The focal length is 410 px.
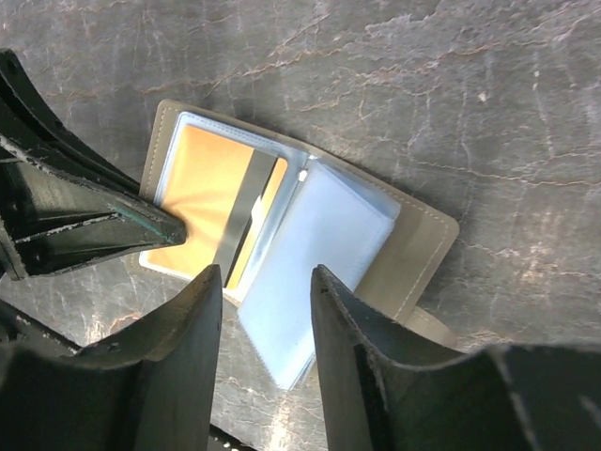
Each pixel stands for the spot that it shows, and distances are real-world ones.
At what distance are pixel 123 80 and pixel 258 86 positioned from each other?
0.333 feet

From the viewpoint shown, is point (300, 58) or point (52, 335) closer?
point (300, 58)

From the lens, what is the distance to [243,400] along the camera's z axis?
24.9 cm

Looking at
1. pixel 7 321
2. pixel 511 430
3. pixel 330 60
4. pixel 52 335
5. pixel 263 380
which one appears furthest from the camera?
pixel 7 321

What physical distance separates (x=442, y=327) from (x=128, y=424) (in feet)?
0.555

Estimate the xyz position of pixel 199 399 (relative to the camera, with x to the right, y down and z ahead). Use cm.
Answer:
(-2.4, 4.2, 9.6)

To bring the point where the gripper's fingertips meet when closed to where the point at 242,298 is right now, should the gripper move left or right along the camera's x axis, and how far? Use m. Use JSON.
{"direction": "left", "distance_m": 0.020}

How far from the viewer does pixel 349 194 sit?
169mm

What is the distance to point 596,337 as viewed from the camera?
0.173 meters

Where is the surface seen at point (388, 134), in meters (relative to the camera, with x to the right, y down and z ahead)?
(0.041, -0.043, 0.195)

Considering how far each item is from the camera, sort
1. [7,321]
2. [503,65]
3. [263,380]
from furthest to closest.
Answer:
[7,321]
[263,380]
[503,65]

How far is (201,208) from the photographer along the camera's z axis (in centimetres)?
20.8

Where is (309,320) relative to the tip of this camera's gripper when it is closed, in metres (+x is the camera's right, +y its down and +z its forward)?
(0.017, 0.026, 0.034)

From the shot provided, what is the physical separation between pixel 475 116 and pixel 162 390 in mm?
168

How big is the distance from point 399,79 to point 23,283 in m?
0.335

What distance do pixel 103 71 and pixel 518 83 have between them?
242 mm

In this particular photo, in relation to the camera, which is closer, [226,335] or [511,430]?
[511,430]

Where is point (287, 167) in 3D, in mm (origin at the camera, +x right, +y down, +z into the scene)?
(-7, -29, 202)

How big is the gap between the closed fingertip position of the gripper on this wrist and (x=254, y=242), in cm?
7.0

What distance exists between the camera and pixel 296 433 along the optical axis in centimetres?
23.7

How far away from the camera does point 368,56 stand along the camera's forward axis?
0.194 meters

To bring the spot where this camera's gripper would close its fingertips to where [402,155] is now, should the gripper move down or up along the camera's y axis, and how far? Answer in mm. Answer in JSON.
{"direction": "up", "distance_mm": 50}

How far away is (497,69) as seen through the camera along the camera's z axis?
175 mm

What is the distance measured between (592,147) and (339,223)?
0.334 feet

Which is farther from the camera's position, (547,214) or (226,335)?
(226,335)

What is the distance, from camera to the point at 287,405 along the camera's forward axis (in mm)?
236

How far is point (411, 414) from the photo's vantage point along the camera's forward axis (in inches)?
2.08
